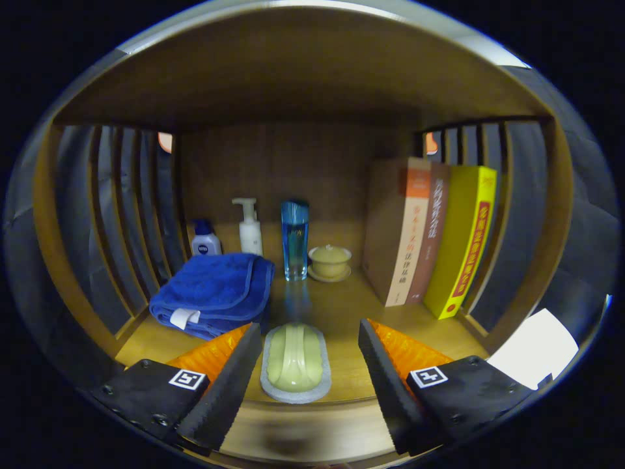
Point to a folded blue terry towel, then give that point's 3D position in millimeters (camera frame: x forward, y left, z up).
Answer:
(214, 293), at (282, 145, -99)

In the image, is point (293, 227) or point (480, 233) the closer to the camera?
point (480, 233)

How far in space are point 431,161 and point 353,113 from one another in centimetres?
19.1

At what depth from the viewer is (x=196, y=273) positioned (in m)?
0.32

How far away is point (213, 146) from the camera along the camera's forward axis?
16.54 inches

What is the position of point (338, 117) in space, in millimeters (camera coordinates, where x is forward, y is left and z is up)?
(385, -55, 283)

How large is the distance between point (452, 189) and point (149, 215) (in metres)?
0.54

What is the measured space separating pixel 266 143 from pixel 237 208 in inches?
7.26

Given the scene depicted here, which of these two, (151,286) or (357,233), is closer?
(151,286)

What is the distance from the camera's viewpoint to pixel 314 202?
1.571ft

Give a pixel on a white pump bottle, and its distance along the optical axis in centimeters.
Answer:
[249,228], 44.5 centimeters

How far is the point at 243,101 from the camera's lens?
0.27 m

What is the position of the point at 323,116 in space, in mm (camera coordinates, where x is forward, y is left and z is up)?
(381, -24, 283)

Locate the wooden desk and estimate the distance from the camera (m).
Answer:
(341, 309), 0.352 m

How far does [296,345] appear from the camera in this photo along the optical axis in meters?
0.20

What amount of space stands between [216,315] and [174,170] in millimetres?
379

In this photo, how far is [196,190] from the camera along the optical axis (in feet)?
1.47

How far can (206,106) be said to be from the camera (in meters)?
0.26

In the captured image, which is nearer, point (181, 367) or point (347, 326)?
point (181, 367)

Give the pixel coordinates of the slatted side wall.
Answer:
(510, 215)

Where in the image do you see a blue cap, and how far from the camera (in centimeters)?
[202,227], 43.8 centimeters

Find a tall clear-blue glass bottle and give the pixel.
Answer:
(295, 240)

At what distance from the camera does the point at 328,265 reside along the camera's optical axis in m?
0.42
